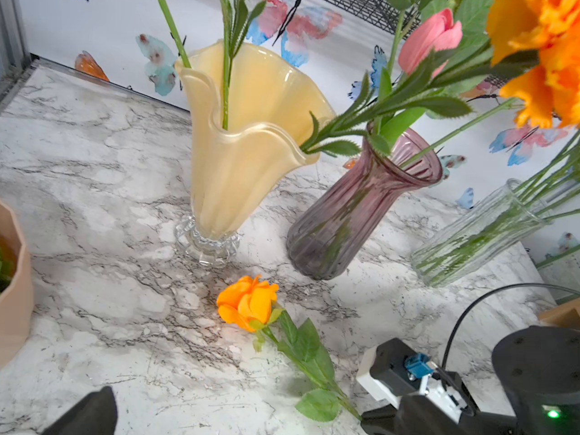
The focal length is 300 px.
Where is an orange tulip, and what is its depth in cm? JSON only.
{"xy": [246, 298], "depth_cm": 32.2}
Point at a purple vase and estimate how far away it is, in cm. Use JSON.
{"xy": [328, 234], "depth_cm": 40.1}
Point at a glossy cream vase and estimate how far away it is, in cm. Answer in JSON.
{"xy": [243, 157], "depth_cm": 24.7}
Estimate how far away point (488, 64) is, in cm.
14.2
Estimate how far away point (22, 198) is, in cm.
36.8
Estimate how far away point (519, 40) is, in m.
0.117
